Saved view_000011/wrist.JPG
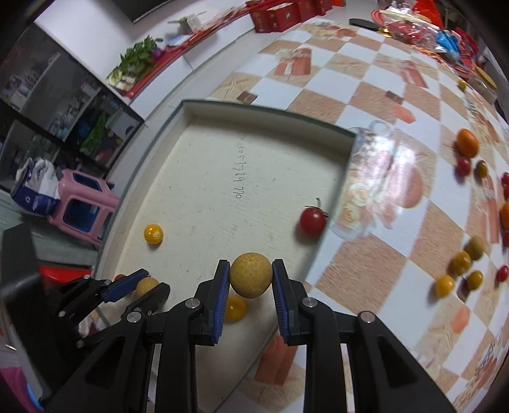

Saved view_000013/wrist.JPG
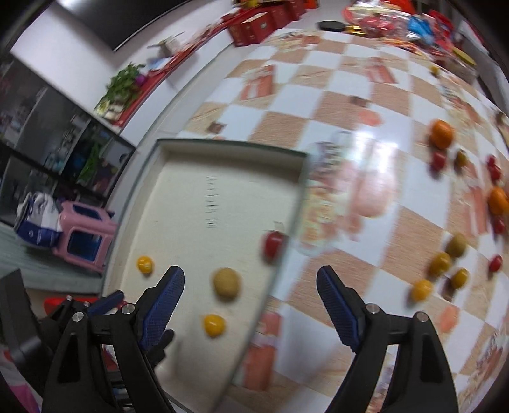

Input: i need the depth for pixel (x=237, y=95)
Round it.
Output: 27 cm
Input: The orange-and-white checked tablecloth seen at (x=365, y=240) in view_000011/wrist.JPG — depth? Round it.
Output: 15 cm
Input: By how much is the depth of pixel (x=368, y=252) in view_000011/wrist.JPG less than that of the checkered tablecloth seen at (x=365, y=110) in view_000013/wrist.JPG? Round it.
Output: 5 cm
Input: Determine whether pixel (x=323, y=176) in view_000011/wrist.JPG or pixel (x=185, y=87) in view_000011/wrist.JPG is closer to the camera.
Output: pixel (x=323, y=176) in view_000011/wrist.JPG
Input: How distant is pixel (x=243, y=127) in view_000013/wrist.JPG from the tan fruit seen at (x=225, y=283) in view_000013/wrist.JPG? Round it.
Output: 19 cm
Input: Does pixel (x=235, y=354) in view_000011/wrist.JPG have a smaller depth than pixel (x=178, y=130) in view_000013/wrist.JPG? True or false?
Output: true
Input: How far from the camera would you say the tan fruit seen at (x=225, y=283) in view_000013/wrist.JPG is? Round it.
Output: 16 cm
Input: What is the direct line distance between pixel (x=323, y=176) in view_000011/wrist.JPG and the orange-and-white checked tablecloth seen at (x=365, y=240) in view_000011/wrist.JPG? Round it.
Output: 7 cm
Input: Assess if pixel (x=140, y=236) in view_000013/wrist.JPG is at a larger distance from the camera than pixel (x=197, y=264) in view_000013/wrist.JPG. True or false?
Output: true
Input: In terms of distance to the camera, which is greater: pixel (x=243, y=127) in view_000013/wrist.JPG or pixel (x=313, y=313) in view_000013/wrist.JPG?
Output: pixel (x=243, y=127) in view_000013/wrist.JPG
